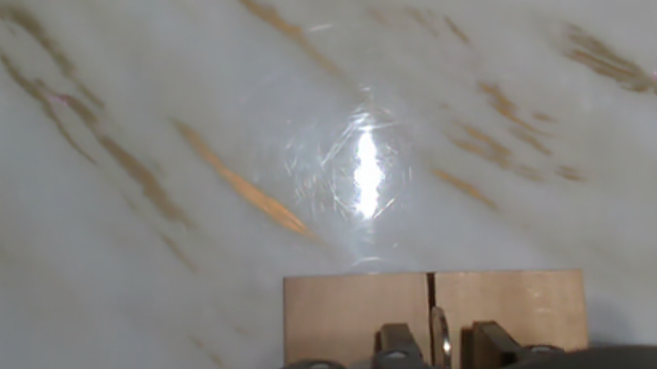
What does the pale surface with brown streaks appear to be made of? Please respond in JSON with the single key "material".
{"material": "marble or a marble-patterned material"}
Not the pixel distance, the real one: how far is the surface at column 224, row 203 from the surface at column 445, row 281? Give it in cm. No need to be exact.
around 10 cm
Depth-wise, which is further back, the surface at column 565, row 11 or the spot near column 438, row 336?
the surface at column 565, row 11
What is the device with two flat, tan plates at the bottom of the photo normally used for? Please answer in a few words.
Grasping and holding objects
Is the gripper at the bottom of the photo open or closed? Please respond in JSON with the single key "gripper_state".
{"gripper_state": "nearly closed"}
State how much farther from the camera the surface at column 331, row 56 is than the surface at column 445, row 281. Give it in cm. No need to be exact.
around 6 cm
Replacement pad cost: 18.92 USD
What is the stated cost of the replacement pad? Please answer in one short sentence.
The replacement pad costs 18.92 USD.
